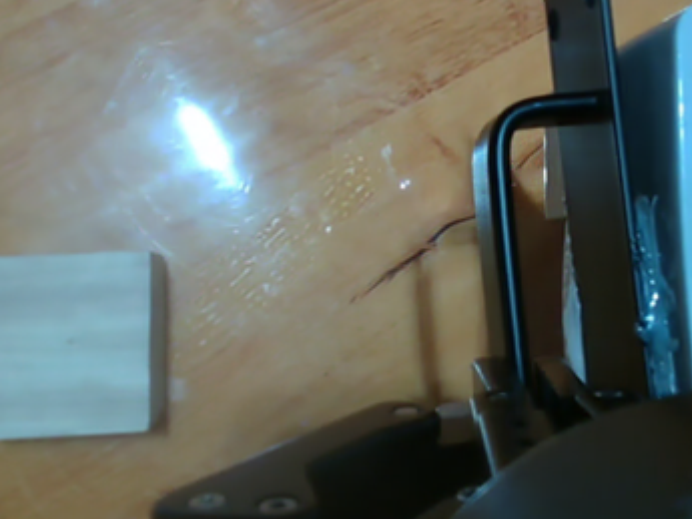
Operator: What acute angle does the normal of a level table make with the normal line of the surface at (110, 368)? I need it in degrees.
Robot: 2 degrees
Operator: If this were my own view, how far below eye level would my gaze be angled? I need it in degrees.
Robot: 83 degrees
